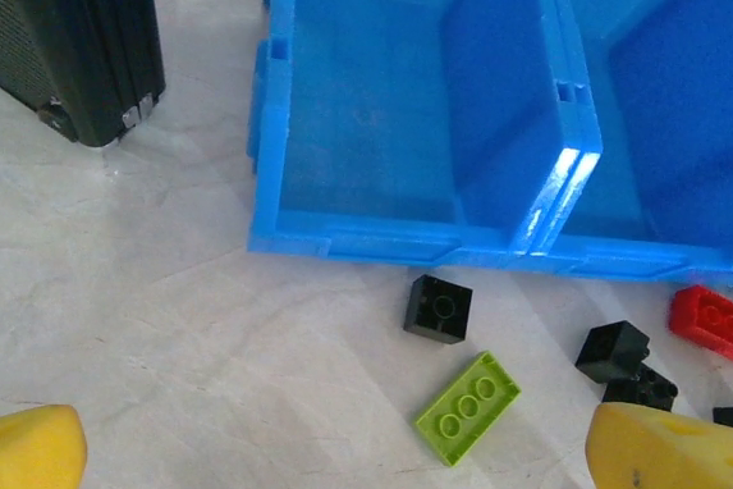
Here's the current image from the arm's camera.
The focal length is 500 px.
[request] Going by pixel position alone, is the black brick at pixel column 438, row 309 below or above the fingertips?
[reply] The black brick at pixel column 438, row 309 appears above the fingertips in the picture.
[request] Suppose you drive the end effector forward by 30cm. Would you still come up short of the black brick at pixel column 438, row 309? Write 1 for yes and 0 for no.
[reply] 0
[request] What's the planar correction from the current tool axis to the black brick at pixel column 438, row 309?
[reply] It's 6.3cm to the right and 9.2cm down.
